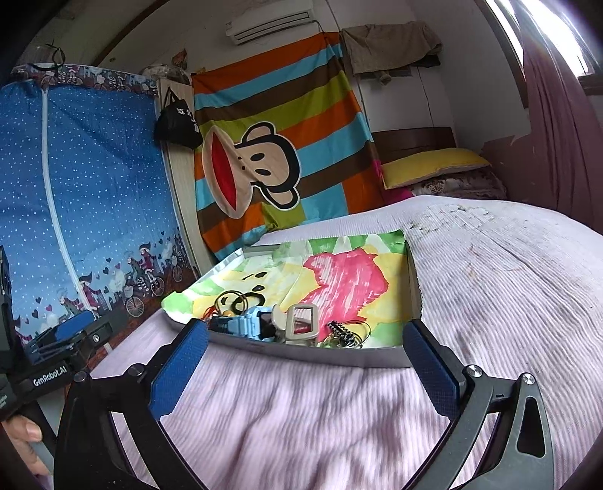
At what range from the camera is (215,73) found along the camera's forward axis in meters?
1.359

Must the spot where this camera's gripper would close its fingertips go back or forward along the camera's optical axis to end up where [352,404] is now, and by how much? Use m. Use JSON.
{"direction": "forward", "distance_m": 0.036}

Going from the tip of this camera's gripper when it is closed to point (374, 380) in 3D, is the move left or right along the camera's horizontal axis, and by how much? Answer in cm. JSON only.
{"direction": "right", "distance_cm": 6.3}

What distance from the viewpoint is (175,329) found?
30.6cm

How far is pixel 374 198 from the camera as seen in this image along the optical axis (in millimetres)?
1317

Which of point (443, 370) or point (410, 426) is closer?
point (443, 370)

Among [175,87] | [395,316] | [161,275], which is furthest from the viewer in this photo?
[175,87]

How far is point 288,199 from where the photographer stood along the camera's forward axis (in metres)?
1.488

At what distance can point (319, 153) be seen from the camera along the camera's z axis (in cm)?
146.9

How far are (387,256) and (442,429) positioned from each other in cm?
28.5

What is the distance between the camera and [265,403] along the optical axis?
0.610ft

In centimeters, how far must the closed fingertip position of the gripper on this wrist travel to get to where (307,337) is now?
10.0

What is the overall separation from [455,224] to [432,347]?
0.389m

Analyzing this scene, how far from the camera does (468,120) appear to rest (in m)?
1.083

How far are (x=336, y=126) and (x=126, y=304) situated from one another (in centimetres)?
160.0

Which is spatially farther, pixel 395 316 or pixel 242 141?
pixel 242 141

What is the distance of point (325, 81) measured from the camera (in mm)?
1367

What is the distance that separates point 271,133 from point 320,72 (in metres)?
0.639

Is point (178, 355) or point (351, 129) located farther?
point (351, 129)

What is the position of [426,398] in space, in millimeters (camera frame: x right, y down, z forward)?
(99, 116, 140)

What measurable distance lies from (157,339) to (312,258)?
0.985ft

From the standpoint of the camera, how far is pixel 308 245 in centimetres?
44.1

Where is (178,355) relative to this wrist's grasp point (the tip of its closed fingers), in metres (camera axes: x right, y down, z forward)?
(-0.051, 0.004, -0.052)

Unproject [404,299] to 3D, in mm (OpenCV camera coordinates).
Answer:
(131, 57, 274)

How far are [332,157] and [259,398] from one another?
4.915ft

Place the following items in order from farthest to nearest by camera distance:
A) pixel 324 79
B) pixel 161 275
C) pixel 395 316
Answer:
pixel 324 79 > pixel 161 275 > pixel 395 316

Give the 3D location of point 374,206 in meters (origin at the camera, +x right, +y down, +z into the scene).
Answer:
(0.426, -0.283, 1.311)
